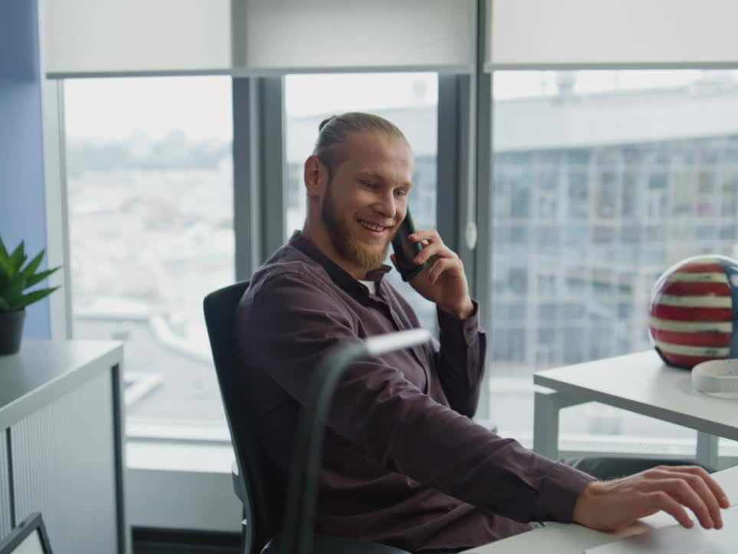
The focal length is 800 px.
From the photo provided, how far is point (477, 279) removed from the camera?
288 centimetres

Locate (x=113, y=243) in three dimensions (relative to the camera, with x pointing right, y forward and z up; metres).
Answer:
(-0.99, 3.12, 0.13)

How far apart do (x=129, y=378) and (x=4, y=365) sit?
4.37 ft

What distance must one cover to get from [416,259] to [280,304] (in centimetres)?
41

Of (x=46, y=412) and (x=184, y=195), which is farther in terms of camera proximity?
(x=184, y=195)

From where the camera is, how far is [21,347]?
7.10 feet

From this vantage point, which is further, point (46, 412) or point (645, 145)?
point (645, 145)

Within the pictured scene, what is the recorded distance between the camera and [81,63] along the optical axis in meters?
2.78

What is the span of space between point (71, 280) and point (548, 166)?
1.85 metres

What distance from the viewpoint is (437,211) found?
114 inches

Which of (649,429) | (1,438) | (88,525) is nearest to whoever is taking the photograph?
(1,438)

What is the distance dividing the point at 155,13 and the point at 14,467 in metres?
1.66

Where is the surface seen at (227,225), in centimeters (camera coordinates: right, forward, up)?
(-53, 300, 19)

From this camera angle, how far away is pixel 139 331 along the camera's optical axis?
3192 millimetres

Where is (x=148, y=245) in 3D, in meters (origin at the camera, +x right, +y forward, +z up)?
(-0.86, 3.12, 0.12)

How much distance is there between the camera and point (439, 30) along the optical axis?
2.64 metres

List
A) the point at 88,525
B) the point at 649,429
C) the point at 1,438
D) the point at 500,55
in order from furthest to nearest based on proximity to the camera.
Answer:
the point at 649,429, the point at 500,55, the point at 88,525, the point at 1,438

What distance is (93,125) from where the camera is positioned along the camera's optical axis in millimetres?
3022

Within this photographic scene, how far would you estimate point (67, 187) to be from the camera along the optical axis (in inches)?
120

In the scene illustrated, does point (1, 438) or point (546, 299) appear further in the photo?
point (546, 299)

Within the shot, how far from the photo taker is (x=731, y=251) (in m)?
2.89

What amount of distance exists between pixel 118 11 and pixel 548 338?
193cm

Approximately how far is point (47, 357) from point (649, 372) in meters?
1.55
